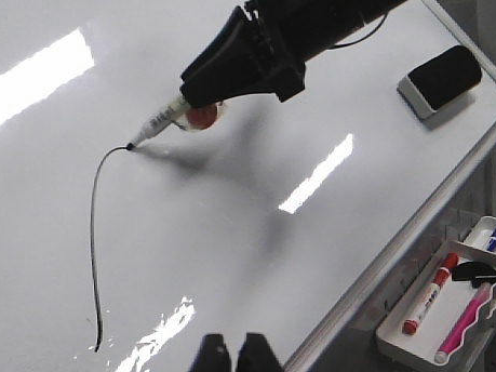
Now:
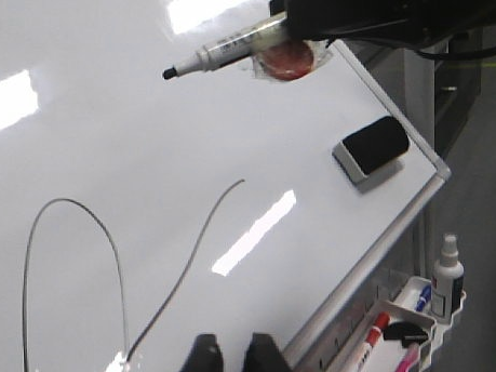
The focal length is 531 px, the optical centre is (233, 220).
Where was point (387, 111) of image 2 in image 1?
[457, 41]
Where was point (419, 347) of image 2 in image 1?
[491, 287]
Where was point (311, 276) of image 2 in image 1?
[375, 217]
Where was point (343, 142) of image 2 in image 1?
[409, 76]
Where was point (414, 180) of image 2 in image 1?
[487, 113]
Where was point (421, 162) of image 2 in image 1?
[495, 94]
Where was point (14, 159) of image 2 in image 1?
[75, 109]
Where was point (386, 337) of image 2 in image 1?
[455, 278]
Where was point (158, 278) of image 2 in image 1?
[219, 222]
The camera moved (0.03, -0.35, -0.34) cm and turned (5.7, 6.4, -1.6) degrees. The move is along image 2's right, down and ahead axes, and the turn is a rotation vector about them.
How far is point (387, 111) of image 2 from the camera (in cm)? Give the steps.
Match in image 1: (457, 41)
Lens distortion: small
Corrected for the turn = (457, 41) rotated by (-5.7, -6.4, 1.6) degrees = (389, 109)
Shift in x = 389 - 387 = 2 px, too small to triangulate
Estimated depth: about 73.8 cm
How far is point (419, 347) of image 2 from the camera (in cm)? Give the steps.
Match in image 1: (491, 287)
Lens distortion: small
Corrected for the turn = (491, 287) rotated by (-5.7, -6.4, 1.6) degrees = (422, 343)
Shift in y = 343 - 347 = -4 px, too small to triangulate
Estimated depth: about 68.5 cm
